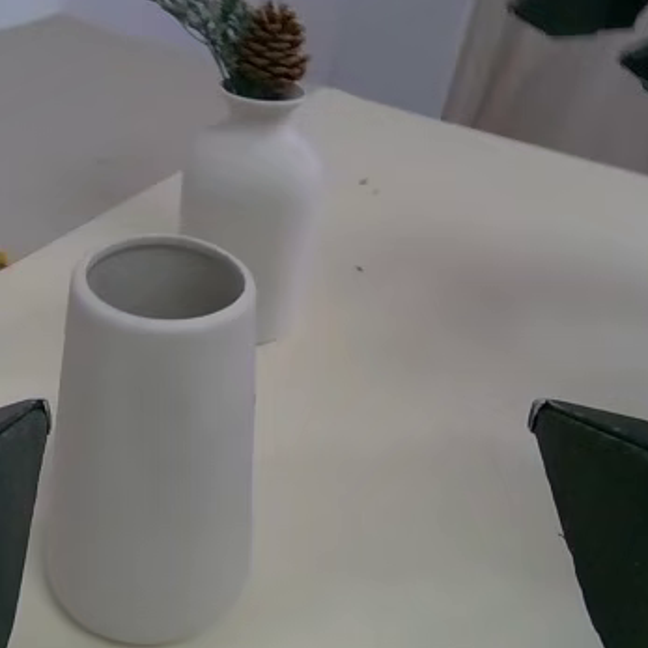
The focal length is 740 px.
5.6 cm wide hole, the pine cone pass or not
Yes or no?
Yes
